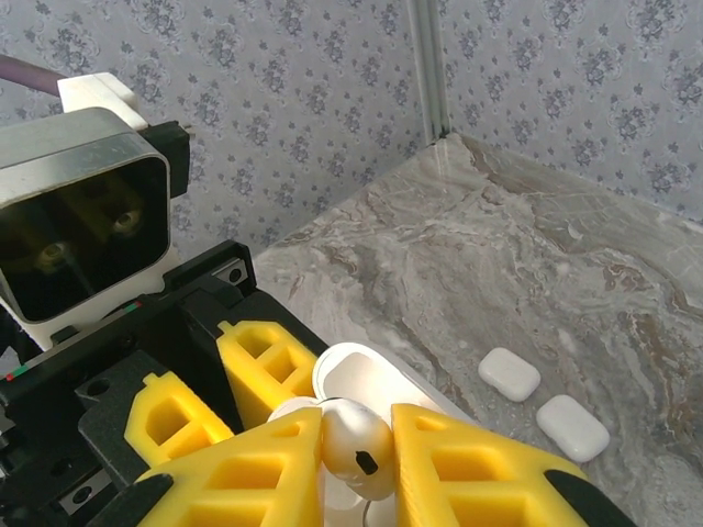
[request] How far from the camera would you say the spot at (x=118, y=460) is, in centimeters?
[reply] It's 10.1 centimeters away.
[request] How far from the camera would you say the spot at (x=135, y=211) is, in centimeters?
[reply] It's 11.0 centimeters away.
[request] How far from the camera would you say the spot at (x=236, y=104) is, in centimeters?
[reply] It's 64.3 centimeters away.
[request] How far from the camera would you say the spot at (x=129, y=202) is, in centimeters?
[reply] It's 10.6 centimeters away.
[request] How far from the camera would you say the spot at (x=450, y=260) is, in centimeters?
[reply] It's 60.5 centimeters away.
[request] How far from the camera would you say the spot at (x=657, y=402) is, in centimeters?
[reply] It's 41.2 centimeters away.
